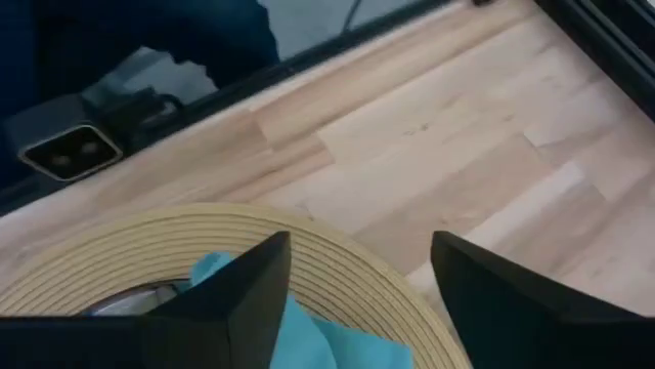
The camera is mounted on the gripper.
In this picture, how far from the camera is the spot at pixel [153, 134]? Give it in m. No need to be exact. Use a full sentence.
The spot at pixel [153, 134] appears at a camera distance of 0.25 m.

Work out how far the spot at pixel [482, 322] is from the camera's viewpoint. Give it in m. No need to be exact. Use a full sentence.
The spot at pixel [482, 322] sits 0.08 m from the camera.

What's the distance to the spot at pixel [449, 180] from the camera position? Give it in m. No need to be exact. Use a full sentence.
In this image, the depth of the spot at pixel [449, 180] is roughly 0.26 m.

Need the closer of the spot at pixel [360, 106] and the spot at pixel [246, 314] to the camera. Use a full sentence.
In this photo, of the spot at pixel [360, 106] and the spot at pixel [246, 314], the one closer to the camera is the spot at pixel [246, 314].

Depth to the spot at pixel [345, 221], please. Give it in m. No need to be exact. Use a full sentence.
From the viewpoint of this photo, the spot at pixel [345, 221] is 0.25 m away.

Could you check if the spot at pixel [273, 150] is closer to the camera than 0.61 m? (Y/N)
Y

